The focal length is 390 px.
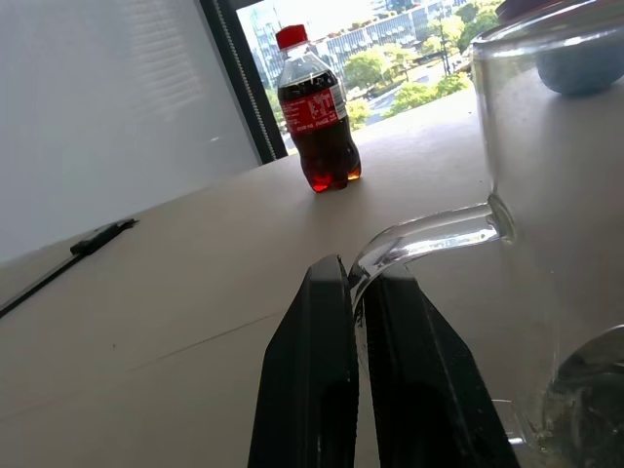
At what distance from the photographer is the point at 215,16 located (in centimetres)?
76.2

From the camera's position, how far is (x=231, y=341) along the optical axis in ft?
0.693

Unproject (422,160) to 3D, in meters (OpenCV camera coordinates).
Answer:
(0.107, -0.072, 0.374)

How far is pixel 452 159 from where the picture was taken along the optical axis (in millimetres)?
348

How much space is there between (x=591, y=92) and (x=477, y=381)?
0.244 metres

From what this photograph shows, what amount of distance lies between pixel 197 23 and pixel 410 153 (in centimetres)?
60.2

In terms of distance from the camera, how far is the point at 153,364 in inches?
8.55

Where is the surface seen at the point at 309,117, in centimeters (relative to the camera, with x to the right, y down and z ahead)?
(-0.2, -11.0, 36.0)

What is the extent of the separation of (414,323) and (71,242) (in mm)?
603

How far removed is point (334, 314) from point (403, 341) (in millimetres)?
13

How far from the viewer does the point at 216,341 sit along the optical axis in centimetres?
21.6

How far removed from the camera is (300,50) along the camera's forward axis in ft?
1.177

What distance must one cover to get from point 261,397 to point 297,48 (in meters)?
0.360

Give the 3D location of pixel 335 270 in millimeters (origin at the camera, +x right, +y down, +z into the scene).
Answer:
(5, 7, 81)

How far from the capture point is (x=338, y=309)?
71mm

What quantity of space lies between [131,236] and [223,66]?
1.570 feet

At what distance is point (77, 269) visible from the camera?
1.391ft

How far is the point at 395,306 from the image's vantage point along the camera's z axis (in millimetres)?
71
